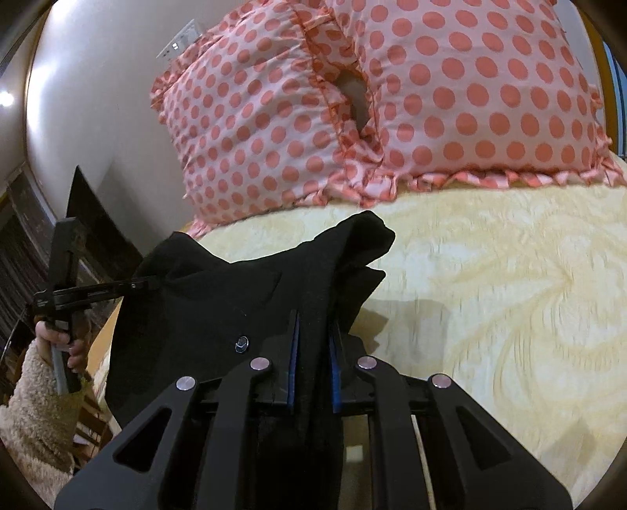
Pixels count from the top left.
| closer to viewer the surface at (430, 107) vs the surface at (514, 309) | The surface at (514, 309) |
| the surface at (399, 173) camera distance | 315 millimeters |
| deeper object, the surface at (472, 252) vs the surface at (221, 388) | The surface at (472, 252) |
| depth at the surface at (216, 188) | 451 millimeters |
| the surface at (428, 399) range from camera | 60 millimeters |
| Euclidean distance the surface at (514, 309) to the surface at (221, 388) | 195 millimeters |
